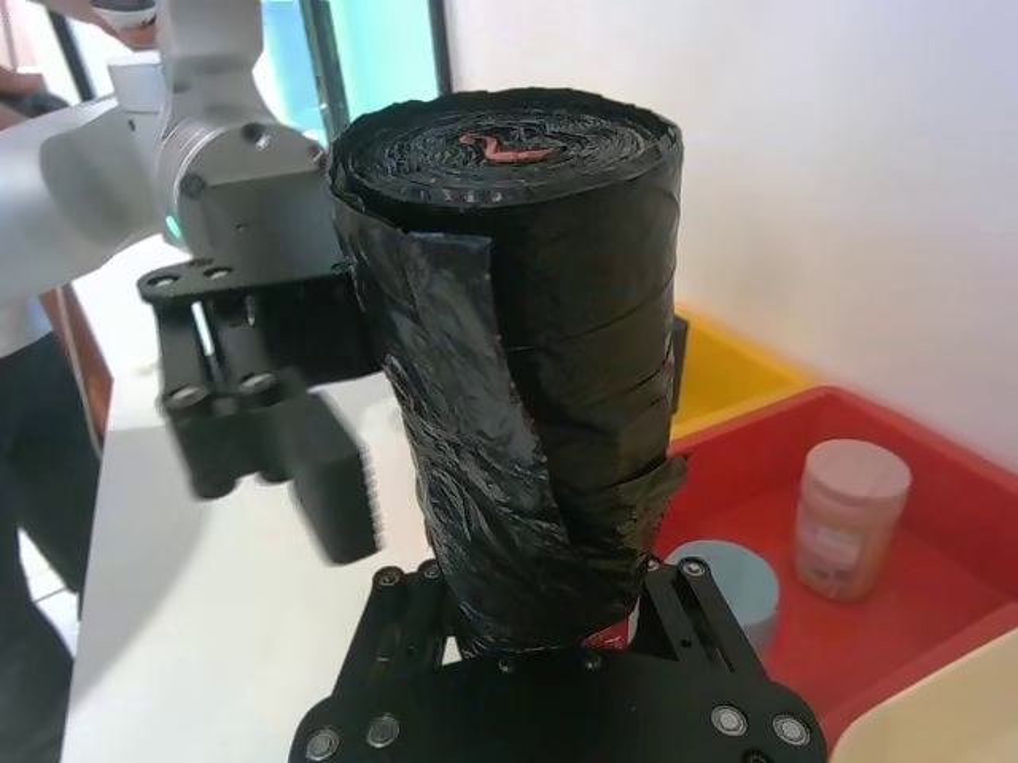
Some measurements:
Question: From the camera's point of view, is the pink jar at pixel (856,484) or the garbage bag at pixel (506,221) farther away? Use a full sentence.
Answer: Of the garbage bag at pixel (506,221) and the pink jar at pixel (856,484), the more remote from the camera is the pink jar.

